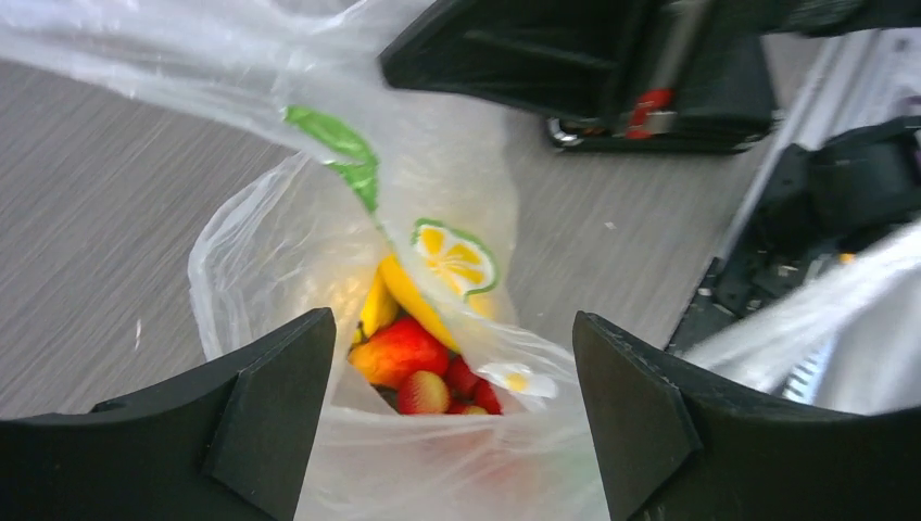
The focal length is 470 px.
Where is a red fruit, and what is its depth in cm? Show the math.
Pixel: (424, 395)
Edge pixels: (398, 392), (449, 392)
Size in the image = 449 − 398 = 51 px
True size ≈ 3.9 cm
Depth = focal length × true size ÷ size in the image = 470 × 3.9 ÷ 51 = 35.9 cm
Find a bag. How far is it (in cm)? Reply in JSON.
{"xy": [257, 64], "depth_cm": 12.9}
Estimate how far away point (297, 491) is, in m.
0.116
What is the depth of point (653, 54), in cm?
12.9
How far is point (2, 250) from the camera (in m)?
0.394
